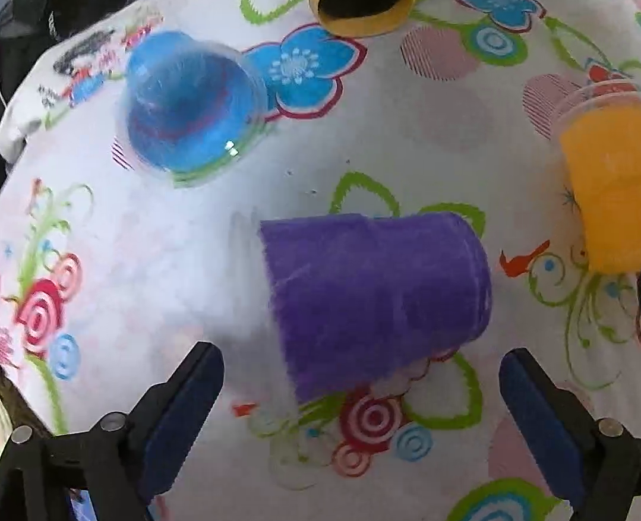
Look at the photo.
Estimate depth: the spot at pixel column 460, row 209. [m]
The camera is 0.171 metres from the spot at pixel column 460, row 209.

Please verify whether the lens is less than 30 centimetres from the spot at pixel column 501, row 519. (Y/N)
Y.

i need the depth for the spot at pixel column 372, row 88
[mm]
It's about 198 millimetres away.

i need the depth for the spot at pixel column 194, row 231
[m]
That's 0.188 metres.

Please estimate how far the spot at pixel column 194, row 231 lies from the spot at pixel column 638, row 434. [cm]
26.7 centimetres or so.

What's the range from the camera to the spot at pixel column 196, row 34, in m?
Roughly 0.239 metres from the viewpoint.

